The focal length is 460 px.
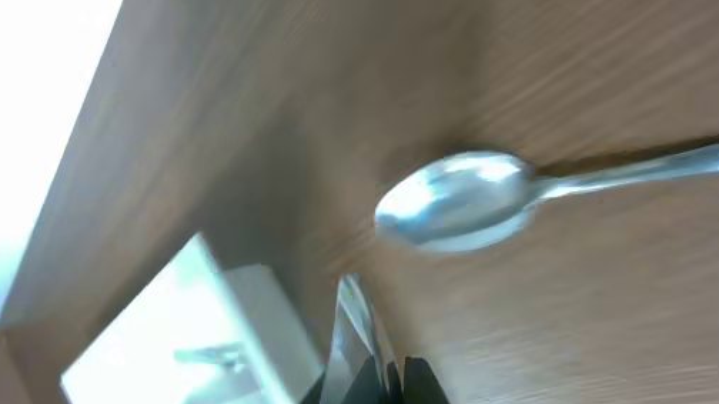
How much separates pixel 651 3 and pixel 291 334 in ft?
0.84

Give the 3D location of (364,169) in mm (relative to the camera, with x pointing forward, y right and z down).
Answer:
(241, 3, -17)

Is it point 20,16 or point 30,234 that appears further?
point 30,234

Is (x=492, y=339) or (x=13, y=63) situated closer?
(x=492, y=339)

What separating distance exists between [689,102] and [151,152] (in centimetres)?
37.7

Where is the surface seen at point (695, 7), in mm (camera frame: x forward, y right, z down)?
(135, 104, -60)

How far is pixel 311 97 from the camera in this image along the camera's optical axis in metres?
0.26

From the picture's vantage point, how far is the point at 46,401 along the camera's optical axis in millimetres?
897

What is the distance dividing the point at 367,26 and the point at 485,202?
10.0 centimetres

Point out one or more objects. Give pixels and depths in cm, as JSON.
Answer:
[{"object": "large spoon", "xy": [457, 203], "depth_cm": 19.9}]

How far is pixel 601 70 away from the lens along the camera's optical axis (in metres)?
0.16

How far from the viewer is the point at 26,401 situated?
926 mm

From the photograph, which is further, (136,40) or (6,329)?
(6,329)

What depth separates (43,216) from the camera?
0.57 meters

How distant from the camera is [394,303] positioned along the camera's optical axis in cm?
25.1

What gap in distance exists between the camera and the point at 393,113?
22.1cm

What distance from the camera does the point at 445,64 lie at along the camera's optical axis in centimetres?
19.6

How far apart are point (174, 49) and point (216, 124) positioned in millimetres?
66
